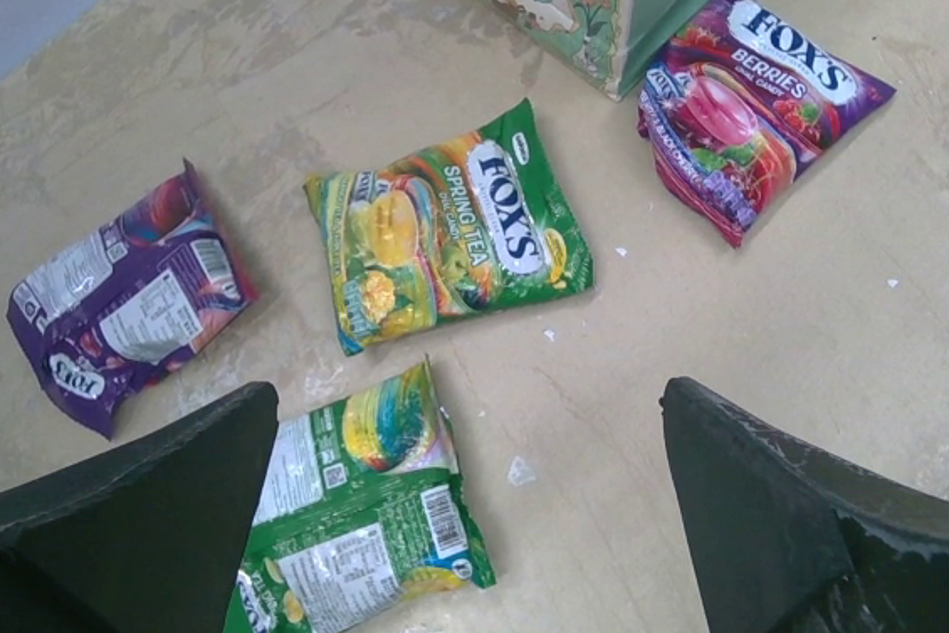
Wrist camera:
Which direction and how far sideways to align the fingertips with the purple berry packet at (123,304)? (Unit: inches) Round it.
9 in to the left to line up with the purple berry packet at (123,304).
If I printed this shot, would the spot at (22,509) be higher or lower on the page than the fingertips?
The spot at (22,509) is lower in the shot.
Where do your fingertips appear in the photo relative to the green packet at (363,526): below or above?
The fingertips appear above the green packet at (363,526) in the photo.
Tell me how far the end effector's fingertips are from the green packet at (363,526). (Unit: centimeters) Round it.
Around 24 cm, I'd say.
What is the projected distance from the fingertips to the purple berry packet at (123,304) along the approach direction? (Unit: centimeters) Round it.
Looks like 19 cm.
